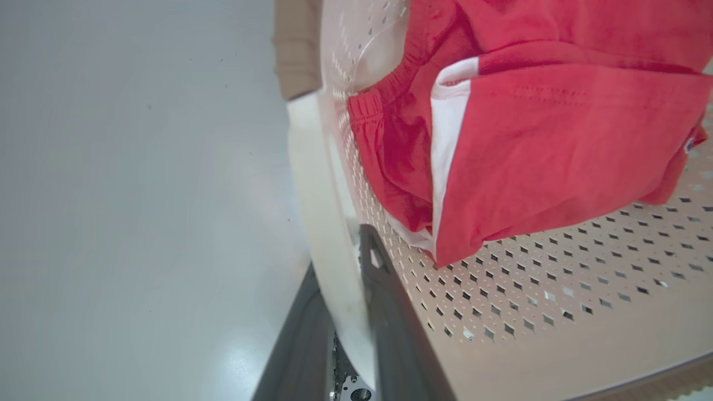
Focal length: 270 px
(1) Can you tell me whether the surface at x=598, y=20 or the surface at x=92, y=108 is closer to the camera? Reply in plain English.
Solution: Between the surface at x=598, y=20 and the surface at x=92, y=108, the lens is nearest to the surface at x=598, y=20.
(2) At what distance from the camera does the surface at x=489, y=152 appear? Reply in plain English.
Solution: The distance from the camera to the surface at x=489, y=152 is 12.6 cm.
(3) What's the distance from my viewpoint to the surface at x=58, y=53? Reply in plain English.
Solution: Seen from the camera, the surface at x=58, y=53 lies at a depth of 31.9 cm.
